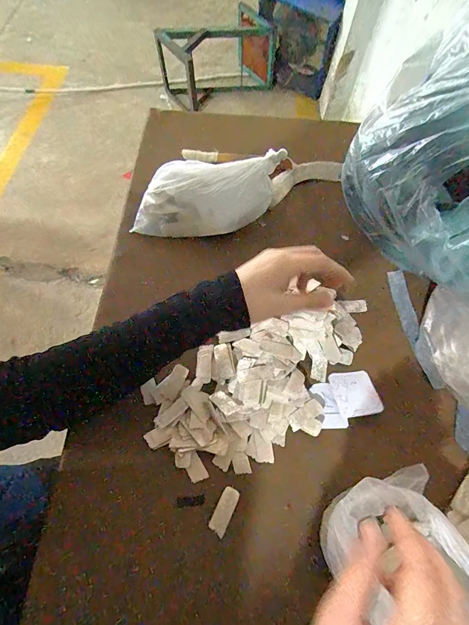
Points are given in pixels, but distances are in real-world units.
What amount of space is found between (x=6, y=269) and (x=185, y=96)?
4.024 feet

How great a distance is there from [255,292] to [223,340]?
0.125 meters

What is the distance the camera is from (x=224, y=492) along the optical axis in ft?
1.088

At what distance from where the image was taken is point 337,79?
1.411m

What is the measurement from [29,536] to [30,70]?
6.138ft

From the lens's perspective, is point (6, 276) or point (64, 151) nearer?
point (6, 276)

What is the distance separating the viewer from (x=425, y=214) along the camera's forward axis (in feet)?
1.043

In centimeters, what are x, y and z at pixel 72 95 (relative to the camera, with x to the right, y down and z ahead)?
(-79.6, -106.3, 158.1)

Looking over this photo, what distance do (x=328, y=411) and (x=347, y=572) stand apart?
186 mm

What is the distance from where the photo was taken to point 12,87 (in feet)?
4.872

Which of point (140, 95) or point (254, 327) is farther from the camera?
point (140, 95)

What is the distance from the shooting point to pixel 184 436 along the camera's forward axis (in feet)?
1.136

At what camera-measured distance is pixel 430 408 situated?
0.375 metres

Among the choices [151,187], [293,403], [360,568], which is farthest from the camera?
[151,187]

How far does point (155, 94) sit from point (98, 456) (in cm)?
184.6

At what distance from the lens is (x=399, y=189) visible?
32.3cm

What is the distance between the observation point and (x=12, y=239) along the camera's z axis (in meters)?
1.274

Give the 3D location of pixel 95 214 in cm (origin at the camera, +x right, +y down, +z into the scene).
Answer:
(-58.3, -41.1, 135.1)

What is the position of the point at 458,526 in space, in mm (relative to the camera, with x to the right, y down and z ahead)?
(219, 208, 314)

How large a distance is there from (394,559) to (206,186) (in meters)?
0.421

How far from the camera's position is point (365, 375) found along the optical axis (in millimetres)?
388

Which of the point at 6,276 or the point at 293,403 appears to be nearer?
the point at 293,403

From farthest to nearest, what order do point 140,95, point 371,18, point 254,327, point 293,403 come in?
point 140,95
point 371,18
point 254,327
point 293,403
